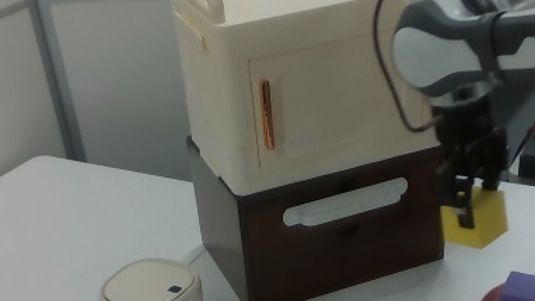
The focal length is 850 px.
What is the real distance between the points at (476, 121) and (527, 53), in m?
0.259
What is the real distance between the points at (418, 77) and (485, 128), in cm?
18.8
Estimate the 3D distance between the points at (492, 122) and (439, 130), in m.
0.066
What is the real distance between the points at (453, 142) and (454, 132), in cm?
1.4
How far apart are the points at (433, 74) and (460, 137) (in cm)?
18.6
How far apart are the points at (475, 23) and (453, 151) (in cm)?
26.6
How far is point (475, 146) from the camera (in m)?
1.099
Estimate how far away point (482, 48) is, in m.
0.832
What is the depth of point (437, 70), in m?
0.888
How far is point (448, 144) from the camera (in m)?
1.079
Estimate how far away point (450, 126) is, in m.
1.064
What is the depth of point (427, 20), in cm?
87.8
